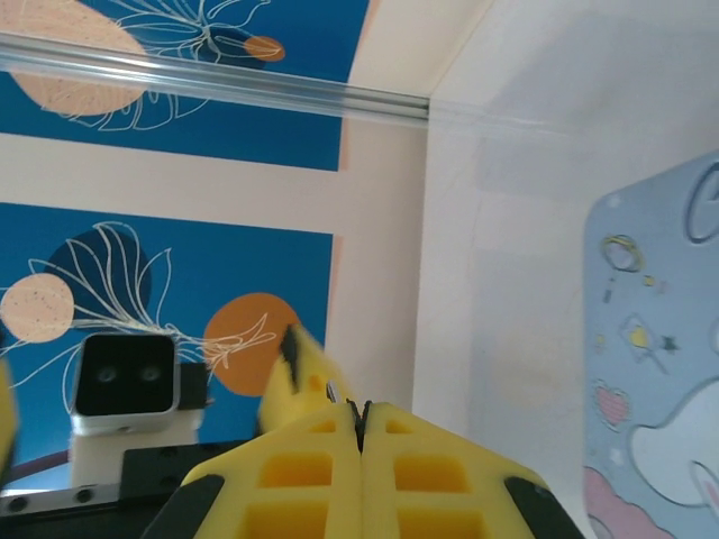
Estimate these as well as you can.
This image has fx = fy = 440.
Q1. Give me the depth of pixel (431,283).
[A] 60.6 centimetres
[B] 36.0 centimetres
A1. [A] 60.6 centimetres

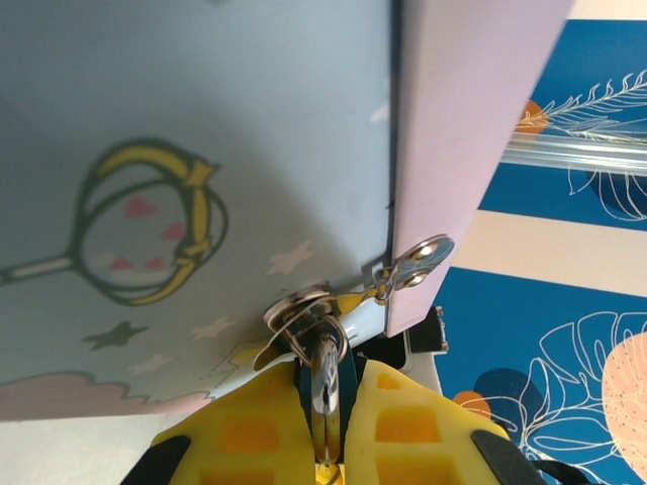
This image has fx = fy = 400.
Q2. Give me the depth of pixel (589,192).
[A] 68.9 centimetres
[B] 186.9 centimetres
[C] 113.5 centimetres
[D] 41.8 centimetres
A2. [A] 68.9 centimetres

